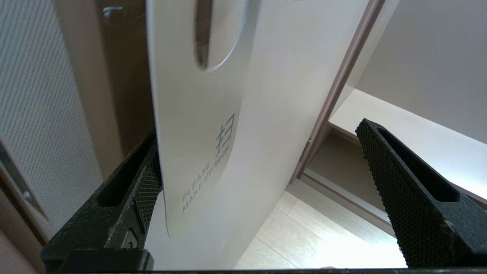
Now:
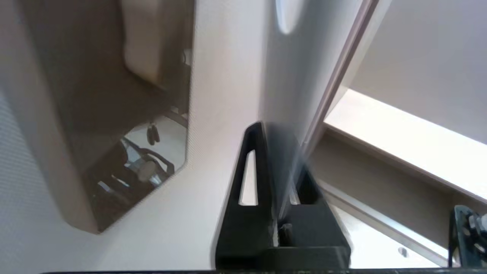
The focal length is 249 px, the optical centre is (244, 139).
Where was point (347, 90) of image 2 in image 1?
[354, 90]
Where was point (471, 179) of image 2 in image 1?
[473, 180]
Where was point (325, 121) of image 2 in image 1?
[329, 120]
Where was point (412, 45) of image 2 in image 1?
[418, 47]
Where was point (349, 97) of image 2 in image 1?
[354, 97]
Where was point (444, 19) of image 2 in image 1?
[451, 22]
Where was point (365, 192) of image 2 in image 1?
[368, 190]
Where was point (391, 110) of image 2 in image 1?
[396, 110]
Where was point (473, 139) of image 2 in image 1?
[477, 140]
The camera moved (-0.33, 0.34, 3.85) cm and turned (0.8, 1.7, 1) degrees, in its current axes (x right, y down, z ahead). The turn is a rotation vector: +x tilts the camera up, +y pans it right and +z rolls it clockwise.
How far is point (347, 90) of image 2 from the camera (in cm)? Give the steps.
In image 1: (354, 90)
Lens distortion: small
Corrected for the turn = (354, 90) rotated by (-0.8, -1.7, -1) degrees = (344, 92)
Parallax in x = 344 - 347 = -3 px, too small to triangulate
Depth ≈ 121.3 cm
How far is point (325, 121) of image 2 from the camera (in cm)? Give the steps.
In image 1: (329, 120)
Lens distortion: small
Corrected for the turn = (329, 120) rotated by (-0.8, -1.7, -1) degrees = (320, 122)
Parallax in x = 320 - 325 = -5 px, too small to triangulate
Depth ≈ 104.6 cm
